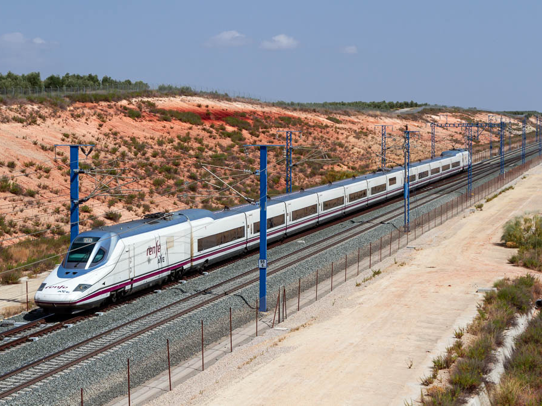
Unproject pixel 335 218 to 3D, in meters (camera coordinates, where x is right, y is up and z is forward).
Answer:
(4.78, -1.17, 48.11)

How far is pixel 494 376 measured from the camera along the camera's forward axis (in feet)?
62.4

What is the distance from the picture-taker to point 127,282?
1039 inches

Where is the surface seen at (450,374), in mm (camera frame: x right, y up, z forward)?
(5170, -4943, 18687)

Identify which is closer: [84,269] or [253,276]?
[84,269]

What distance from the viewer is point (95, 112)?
7857 cm

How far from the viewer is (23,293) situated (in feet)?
96.4

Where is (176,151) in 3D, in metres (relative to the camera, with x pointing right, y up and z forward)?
(-11.01, 5.97, 74.58)

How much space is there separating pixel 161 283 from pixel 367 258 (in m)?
13.8

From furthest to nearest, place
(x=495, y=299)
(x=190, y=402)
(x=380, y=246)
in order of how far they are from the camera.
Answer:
1. (x=380, y=246)
2. (x=495, y=299)
3. (x=190, y=402)

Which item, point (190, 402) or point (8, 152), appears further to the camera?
point (8, 152)

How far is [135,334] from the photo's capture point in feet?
74.4

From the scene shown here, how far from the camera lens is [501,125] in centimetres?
8104

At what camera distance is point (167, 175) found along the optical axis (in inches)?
2533

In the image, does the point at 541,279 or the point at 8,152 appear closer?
the point at 541,279

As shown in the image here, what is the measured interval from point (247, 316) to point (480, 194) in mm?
44307

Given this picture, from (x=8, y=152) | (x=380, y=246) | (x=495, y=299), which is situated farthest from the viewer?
(x=8, y=152)

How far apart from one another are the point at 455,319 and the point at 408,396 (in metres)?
8.62

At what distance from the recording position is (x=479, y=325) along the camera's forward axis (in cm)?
2338

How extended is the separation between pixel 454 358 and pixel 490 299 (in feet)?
26.4

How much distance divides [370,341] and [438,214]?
32528 millimetres

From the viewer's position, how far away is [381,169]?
60.1m

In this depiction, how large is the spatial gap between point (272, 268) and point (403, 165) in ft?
112
